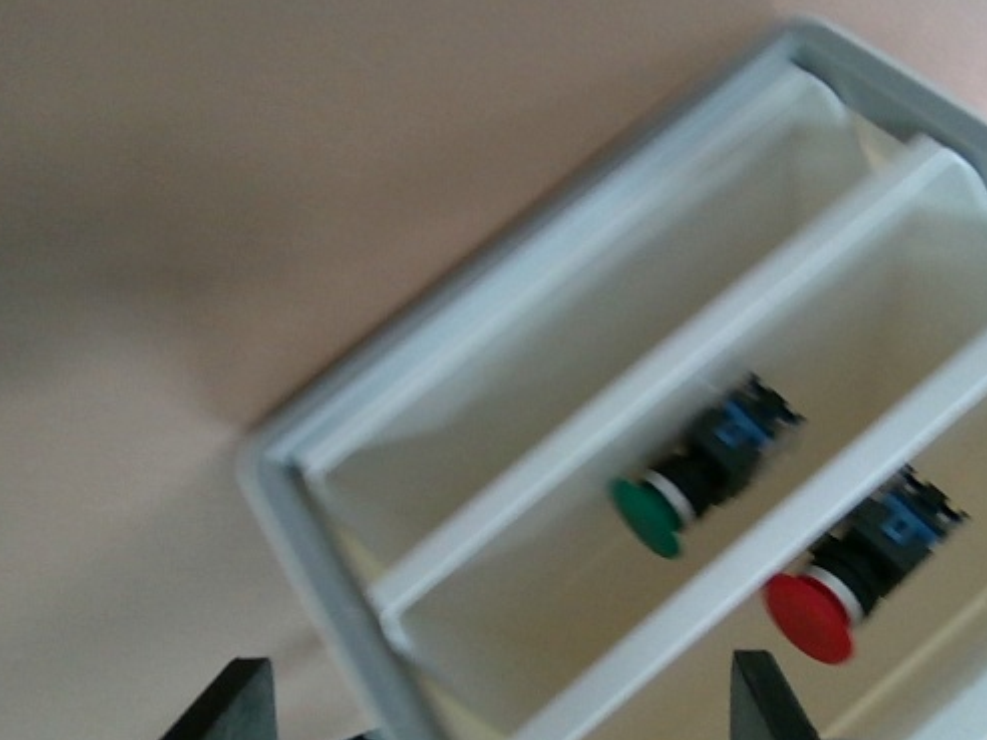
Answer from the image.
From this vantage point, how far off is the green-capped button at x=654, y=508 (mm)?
303 millimetres.
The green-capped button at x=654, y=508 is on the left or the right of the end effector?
Right.
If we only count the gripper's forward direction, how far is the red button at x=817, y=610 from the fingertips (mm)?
103 millimetres.
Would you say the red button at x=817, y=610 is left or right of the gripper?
Right.
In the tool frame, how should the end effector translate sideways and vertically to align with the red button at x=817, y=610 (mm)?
Right: 101 millimetres; down: 28 millimetres.
